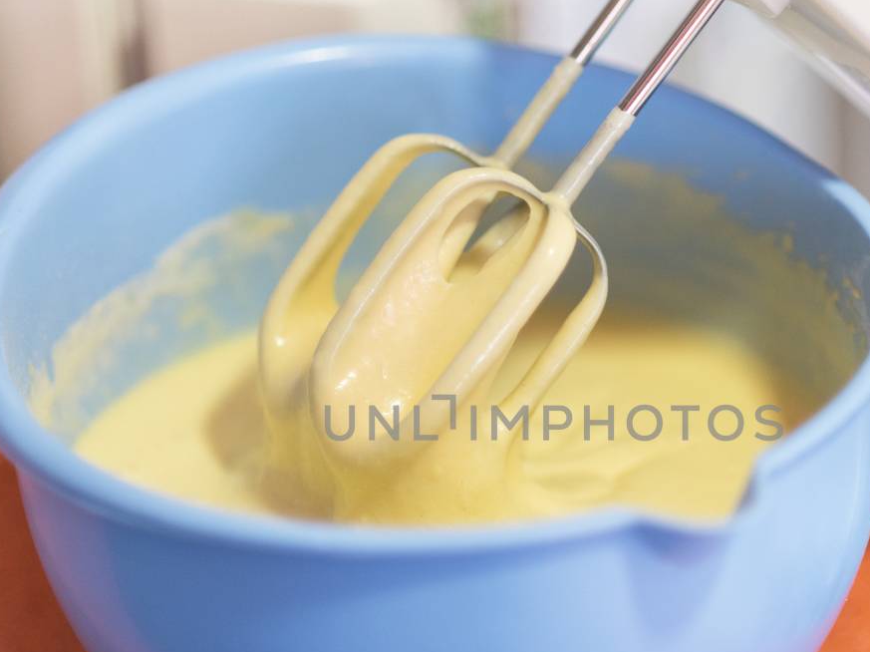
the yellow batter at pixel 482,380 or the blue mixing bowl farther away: the yellow batter
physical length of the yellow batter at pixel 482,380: 8.2 inches
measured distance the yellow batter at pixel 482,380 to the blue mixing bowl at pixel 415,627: 3.9 inches
